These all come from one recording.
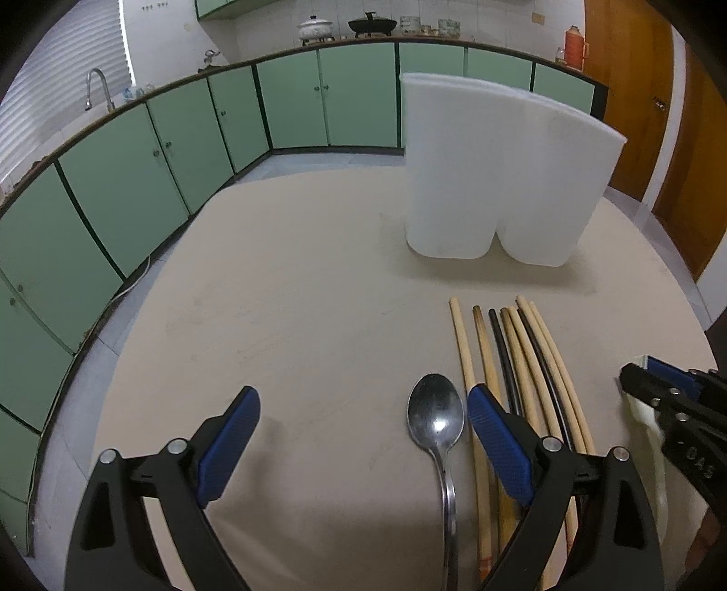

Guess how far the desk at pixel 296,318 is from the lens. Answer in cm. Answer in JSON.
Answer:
{"answer_cm": 16.8}
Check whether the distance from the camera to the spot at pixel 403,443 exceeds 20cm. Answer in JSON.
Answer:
{"answer": false}
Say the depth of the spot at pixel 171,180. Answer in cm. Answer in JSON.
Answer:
{"answer_cm": 100.3}
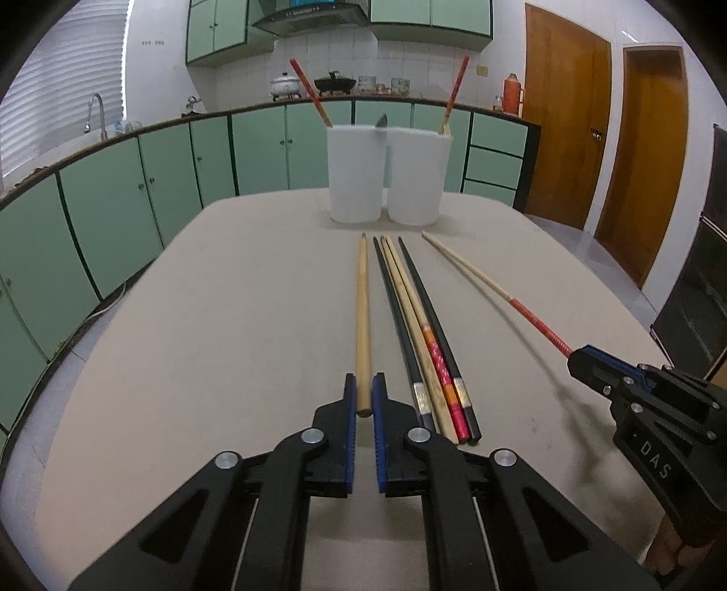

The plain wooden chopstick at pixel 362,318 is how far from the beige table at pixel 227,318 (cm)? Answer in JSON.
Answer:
{"answer_cm": 10.8}
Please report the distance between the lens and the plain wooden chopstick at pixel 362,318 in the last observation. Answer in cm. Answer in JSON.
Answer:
{"answer_cm": 18.1}
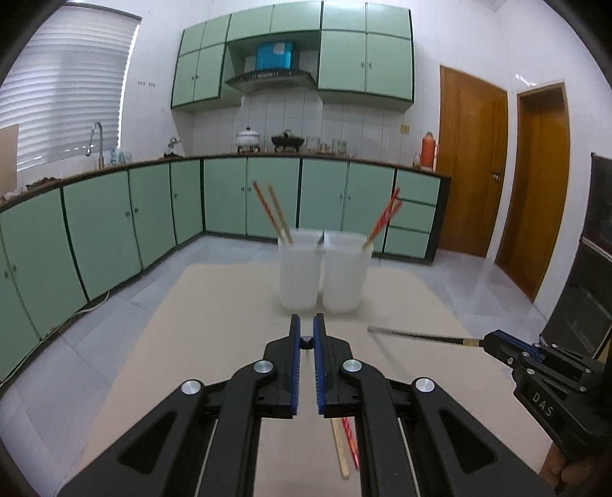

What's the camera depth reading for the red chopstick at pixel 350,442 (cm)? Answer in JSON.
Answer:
{"answer_cm": 18.7}
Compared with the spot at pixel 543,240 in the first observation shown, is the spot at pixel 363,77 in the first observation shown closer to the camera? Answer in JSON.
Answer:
{"answer": false}
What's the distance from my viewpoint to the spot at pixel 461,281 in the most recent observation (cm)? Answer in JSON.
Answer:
{"answer_cm": 161.8}
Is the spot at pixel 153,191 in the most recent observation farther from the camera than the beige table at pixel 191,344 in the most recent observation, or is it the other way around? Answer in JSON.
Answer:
{"answer": "spot at pixel 153,191 in the most recent observation"}
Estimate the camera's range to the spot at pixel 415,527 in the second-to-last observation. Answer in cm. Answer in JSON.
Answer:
{"answer_cm": 9.7}
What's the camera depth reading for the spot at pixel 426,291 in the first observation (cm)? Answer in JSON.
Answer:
{"answer_cm": 17.5}
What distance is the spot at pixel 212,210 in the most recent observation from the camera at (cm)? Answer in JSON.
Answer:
{"answer_cm": 203.9}
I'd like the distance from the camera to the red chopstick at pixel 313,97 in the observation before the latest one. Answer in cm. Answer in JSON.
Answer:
{"answer_cm": 23.9}
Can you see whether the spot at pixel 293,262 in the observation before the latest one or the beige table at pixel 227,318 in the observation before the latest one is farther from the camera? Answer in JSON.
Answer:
{"answer": "spot at pixel 293,262 in the observation before the latest one"}
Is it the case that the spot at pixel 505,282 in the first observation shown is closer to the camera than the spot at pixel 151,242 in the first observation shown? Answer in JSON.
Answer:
{"answer": true}
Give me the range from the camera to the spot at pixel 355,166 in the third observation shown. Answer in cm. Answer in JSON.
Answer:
{"answer_cm": 164.9}
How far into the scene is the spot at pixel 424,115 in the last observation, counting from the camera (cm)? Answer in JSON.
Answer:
{"answer_cm": 176.1}
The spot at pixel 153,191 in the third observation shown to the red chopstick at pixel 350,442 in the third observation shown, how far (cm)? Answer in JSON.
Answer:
{"answer_cm": 175.0}
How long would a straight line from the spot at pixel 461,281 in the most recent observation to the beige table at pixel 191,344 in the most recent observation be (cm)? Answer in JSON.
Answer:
{"answer_cm": 195.4}
